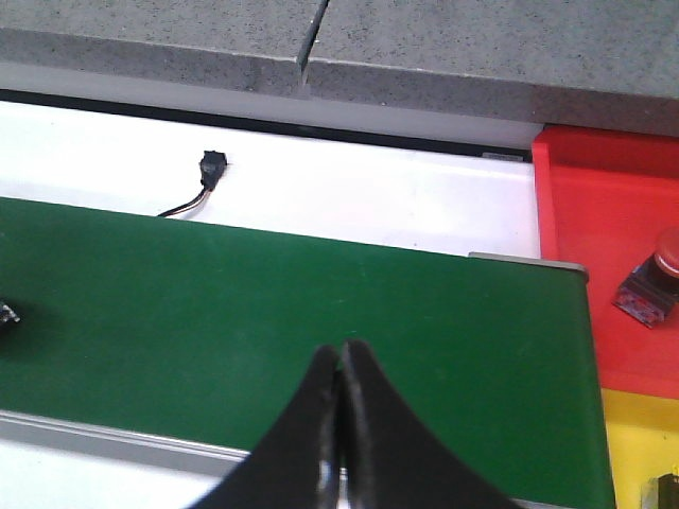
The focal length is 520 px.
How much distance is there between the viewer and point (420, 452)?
2.80 inches

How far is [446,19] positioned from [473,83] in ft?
0.29

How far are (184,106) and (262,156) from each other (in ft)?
0.33

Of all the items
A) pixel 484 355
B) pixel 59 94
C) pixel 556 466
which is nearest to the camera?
pixel 556 466

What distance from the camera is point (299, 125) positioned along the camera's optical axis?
1.746 feet

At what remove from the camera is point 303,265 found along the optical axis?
353mm

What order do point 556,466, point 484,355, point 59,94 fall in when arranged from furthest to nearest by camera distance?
point 59,94, point 484,355, point 556,466

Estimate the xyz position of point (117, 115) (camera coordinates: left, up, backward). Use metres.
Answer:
(0.230, 0.134, -0.552)

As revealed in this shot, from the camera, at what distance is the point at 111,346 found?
32.0 centimetres

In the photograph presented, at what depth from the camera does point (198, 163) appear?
1.666 ft

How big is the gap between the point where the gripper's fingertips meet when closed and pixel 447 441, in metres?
0.20

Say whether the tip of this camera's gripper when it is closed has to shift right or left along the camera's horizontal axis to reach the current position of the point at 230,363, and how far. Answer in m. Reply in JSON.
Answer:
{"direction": "left", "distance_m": 0.066}

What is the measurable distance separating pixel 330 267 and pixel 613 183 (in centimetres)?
30.3

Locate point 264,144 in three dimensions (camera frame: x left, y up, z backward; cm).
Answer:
(7.2, 9.8, -52.5)

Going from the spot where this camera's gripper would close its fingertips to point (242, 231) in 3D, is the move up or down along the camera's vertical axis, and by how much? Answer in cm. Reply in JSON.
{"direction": "up", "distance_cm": 4.0}

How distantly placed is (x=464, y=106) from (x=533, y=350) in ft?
0.77

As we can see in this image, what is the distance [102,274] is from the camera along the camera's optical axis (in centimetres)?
35.1

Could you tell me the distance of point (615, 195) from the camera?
18.93 inches

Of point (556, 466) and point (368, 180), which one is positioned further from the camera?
point (368, 180)

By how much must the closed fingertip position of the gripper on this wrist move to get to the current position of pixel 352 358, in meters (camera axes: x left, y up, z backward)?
(0.000, 0.009, 0.014)

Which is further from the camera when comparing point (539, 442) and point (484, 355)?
point (484, 355)

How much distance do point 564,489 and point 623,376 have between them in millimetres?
108

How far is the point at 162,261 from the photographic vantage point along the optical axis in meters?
0.36

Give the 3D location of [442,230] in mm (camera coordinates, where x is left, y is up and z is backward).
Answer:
(-93, 10, -457)

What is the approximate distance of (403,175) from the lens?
19.63 inches

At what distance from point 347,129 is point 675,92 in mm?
281

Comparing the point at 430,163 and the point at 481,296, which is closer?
the point at 481,296
